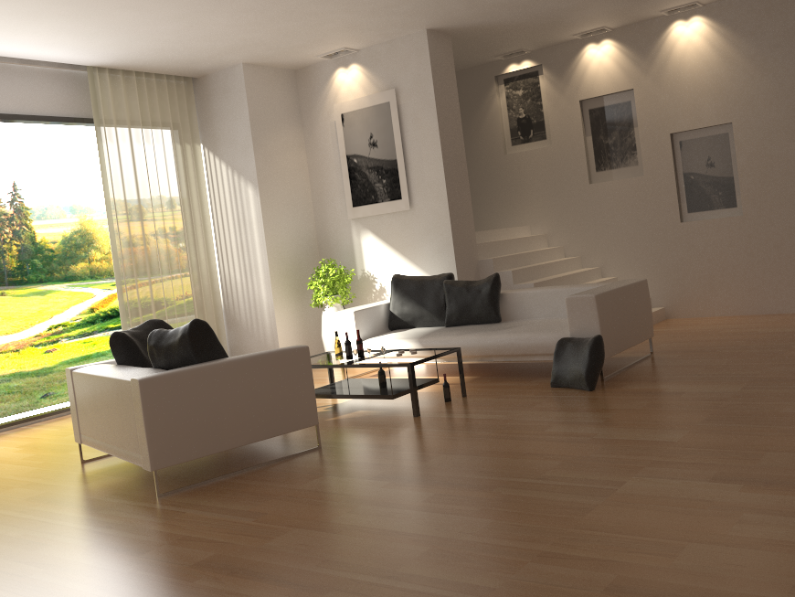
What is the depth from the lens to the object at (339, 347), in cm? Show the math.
Opposite edges: (336, 330), (339, 360)
Physical span parallel to the image plane ≈ 26.6 cm
Span in pixels = √((339 − 336)² + (360 − 330)²) = 30 px
Focal length ≈ 810 px
Distance = focal length × physical span ÷ span in pixels = 810 × 26.6 ÷ 30 = 718.2 cm
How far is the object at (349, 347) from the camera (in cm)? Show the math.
Opposite edges: (347, 331), (350, 360)
Physical span parallel to the image plane ≈ 25.1 cm
Span in pixels = √((350 − 347)² + (360 − 331)²) = 29 px
Distance = focal length × physical span ÷ span in pixels = 810 × 25.1 ÷ 29 = 701.1 cm
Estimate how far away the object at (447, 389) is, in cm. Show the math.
Opposite edges: (444, 373), (448, 402)
Physical span parallel to the image plane ≈ 24.4 cm
Span in pixels = √((448 − 444)² + (402 − 373)²) = 29 px
Distance = focal length × physical span ÷ span in pixels = 810 × 24.4 ÷ 29 = 681.5 cm
